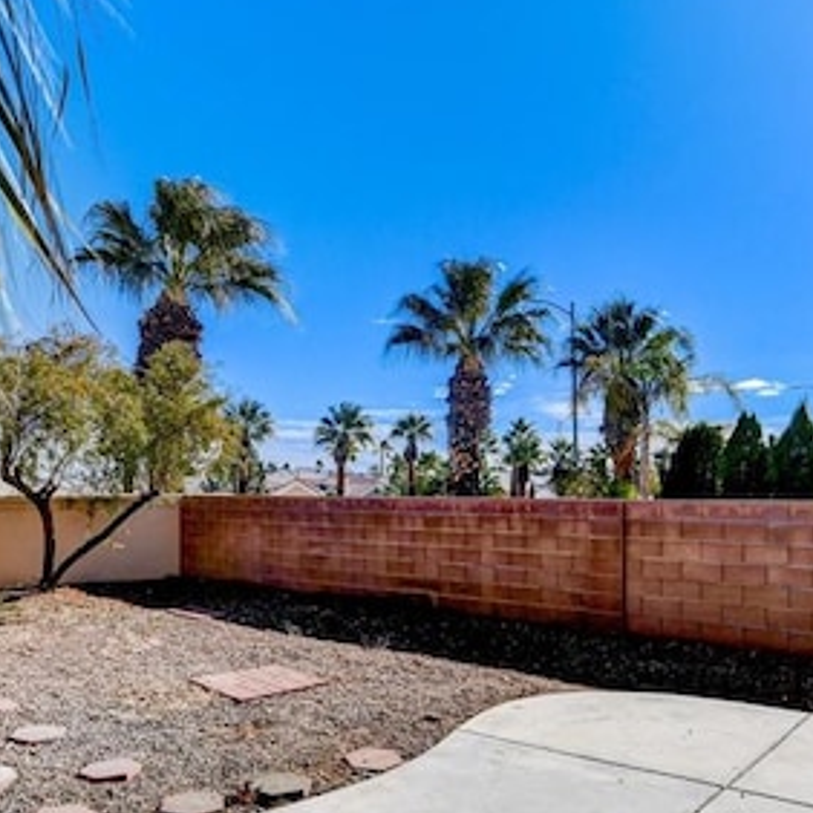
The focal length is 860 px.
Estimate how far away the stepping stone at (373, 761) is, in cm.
443.8
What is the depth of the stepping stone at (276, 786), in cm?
402.3
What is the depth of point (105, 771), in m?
4.219
